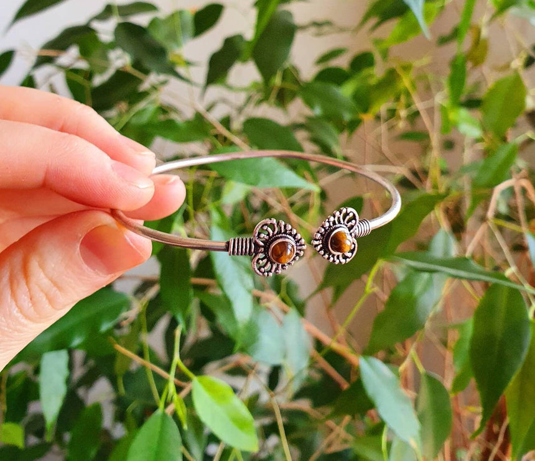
Prompt: What's the actual width across the filigree silver detail located at (269, 239)?
Response: 0.013 m

Prompt: I'm curious how long the open cuff bracelet is.
Options: 0.091 m | 0.042 m | 0.062 m
Response: 0.062 m

Prompt: The filigree silver detail located at (269, 239) — depth?
Options: 0.157 m | 0.345 m
Response: 0.157 m

Prompt: What is the distance between the open cuff bracelet located at (274, 232) and the filigree silver detail located at (269, 239), measured point to point?
Response: 0.002 m

